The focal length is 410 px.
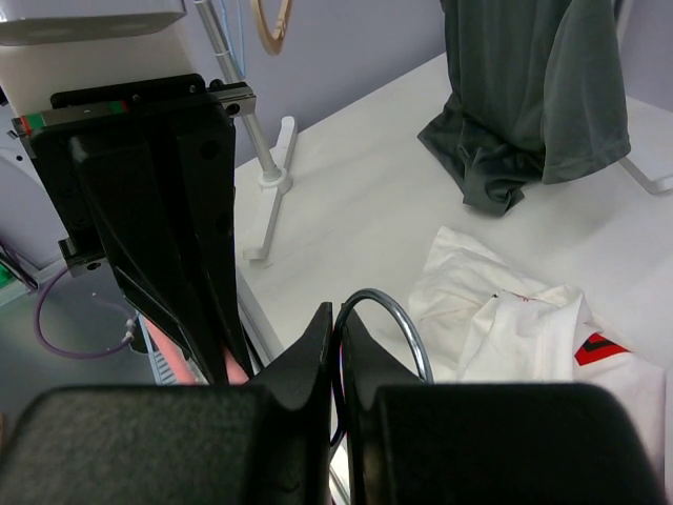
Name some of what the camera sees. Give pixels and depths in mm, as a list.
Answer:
- white t-shirt [515, 326]: 345 mm

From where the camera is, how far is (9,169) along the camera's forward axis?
665 mm

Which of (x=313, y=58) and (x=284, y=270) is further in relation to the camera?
(x=313, y=58)

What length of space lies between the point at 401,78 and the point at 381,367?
3.019 ft

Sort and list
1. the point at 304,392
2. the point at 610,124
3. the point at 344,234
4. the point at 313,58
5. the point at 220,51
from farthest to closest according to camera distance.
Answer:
the point at 313,58
the point at 344,234
the point at 220,51
the point at 610,124
the point at 304,392

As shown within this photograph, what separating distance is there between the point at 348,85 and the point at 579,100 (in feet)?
2.03

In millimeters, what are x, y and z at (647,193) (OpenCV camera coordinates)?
(423, -88, 562)

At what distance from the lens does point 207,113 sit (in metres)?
0.14

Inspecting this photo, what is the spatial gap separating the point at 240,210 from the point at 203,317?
1.980 ft

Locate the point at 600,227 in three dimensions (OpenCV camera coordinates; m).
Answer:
(0.348, -0.039, 0.546)

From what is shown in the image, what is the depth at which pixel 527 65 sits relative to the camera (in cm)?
46.8

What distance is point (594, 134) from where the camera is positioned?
0.38m

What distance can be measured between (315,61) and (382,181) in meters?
0.32

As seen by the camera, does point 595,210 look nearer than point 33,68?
No

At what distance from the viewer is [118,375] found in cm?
58.6

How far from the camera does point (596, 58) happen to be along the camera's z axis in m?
0.35

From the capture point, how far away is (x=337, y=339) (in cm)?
11.2

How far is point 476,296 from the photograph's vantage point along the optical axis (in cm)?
48.4
